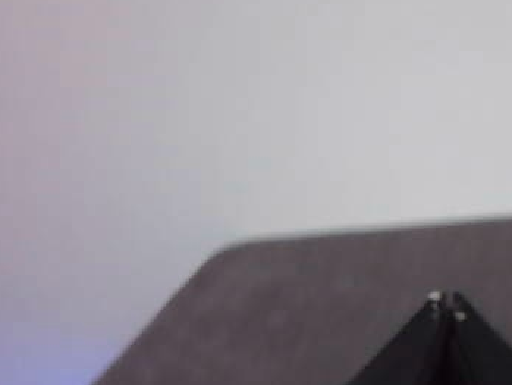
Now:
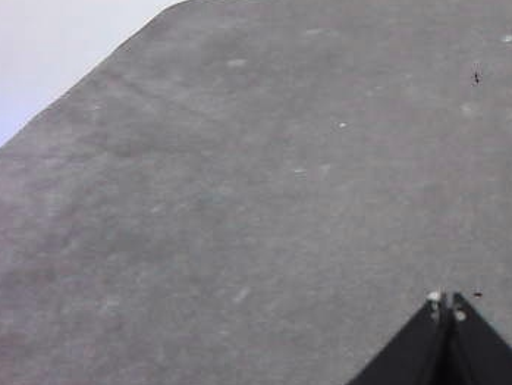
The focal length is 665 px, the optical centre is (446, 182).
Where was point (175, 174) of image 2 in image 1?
out of view
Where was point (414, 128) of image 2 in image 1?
out of view
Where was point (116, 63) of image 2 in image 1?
[167, 320]
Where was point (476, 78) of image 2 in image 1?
hidden
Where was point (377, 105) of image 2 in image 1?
hidden
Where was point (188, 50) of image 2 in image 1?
[232, 304]
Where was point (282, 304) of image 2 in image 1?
out of view
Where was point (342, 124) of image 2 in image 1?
out of view
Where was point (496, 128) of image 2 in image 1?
out of view
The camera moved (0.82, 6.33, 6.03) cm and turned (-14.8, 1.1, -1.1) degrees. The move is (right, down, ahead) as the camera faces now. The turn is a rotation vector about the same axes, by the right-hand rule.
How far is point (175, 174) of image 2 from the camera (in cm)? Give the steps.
In image 1: out of view, so can't triangulate
Depth by eye ≈ 41.9 cm
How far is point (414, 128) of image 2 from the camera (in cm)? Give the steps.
In image 1: out of view, so can't triangulate
Depth by eye ≈ 44.9 cm
